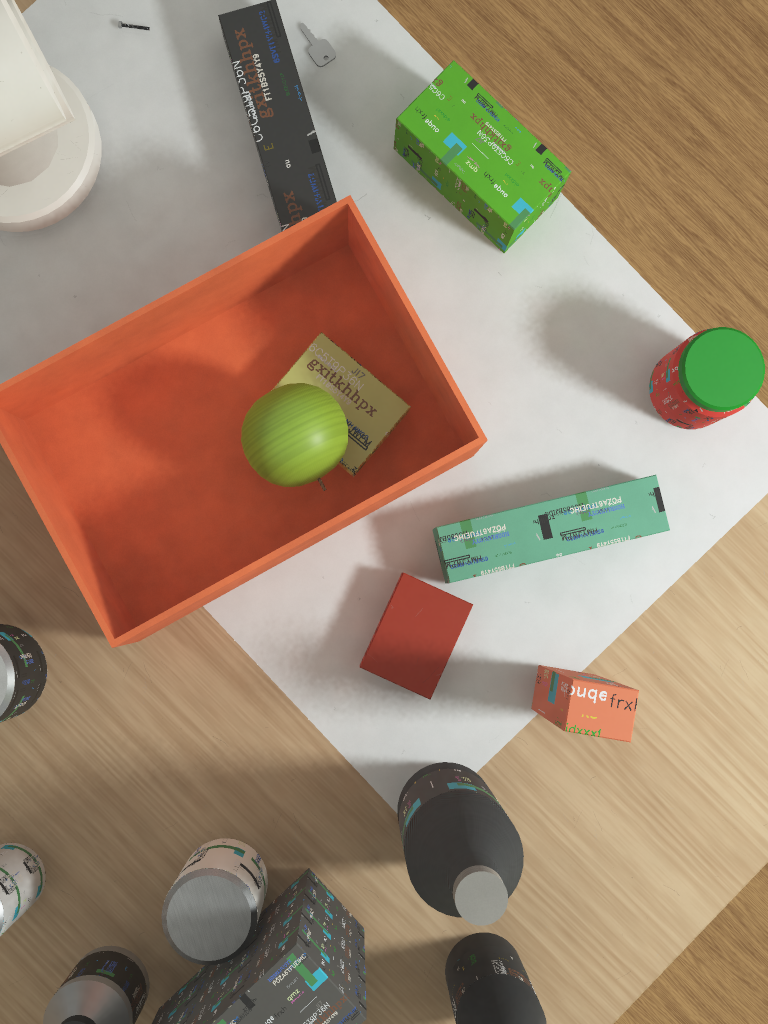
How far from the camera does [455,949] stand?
3.450ft

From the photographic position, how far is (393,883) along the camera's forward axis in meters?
1.064

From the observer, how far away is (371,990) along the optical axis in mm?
1059

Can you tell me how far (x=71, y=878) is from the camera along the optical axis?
3.473 feet

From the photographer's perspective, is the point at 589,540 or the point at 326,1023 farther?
the point at 589,540

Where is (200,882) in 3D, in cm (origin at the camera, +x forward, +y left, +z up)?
(94.0, 12.6, -25.5)

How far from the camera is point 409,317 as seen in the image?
978 millimetres

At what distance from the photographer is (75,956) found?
1.055 m

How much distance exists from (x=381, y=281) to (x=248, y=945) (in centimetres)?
49.1

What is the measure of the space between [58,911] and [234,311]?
48.7cm

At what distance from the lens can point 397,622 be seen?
1.043 metres

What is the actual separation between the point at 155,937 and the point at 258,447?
15.44 inches

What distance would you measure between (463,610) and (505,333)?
0.225 meters

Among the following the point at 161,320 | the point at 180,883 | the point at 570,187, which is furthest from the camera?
the point at 570,187

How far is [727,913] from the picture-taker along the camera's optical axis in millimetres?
1939

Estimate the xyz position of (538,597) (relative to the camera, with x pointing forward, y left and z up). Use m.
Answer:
(1.078, -0.122, -0.067)

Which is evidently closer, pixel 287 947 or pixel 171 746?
pixel 287 947

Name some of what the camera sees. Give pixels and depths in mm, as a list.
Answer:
- bottle (459, 843): 838 mm
- box (479, 156): 1023 mm
